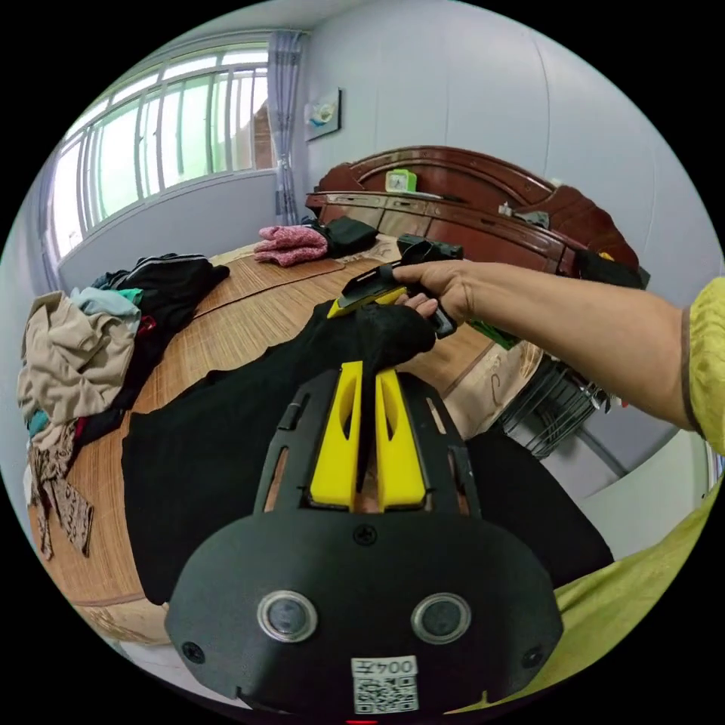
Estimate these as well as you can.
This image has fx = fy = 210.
[request] Estimate the distance between the camera and pixel (179,295).
(a) 85 cm
(b) 40 cm
(c) 59 cm
[reply] (c) 59 cm
[request] If I'm looking through this camera, how far away is pixel (277,188)?
(a) 81 cm
(b) 114 cm
(c) 161 cm
[reply] (c) 161 cm
[request] Please determine how far apart pixel (283,318) and pixel (316,257) are.
(a) 57 cm
(b) 26 cm
[reply] (a) 57 cm
[request] Check: pixel (275,493) nearer than 9 cm to camera?
(a) Yes
(b) No
[reply] (a) Yes
[request] Estimate how far from the lens pixel (316,257) is.
(a) 210 cm
(b) 100 cm
(c) 441 cm
(d) 923 cm
[reply] (b) 100 cm
[request] For this image, is pixel (254,462) less than 60 cm away from the camera?
(a) No
(b) Yes
[reply] (b) Yes
[request] Compute the depth of pixel (283,318) in camera coordinates.
(a) 28 cm
(b) 62 cm
(c) 136 cm
(d) 298 cm
[reply] (b) 62 cm
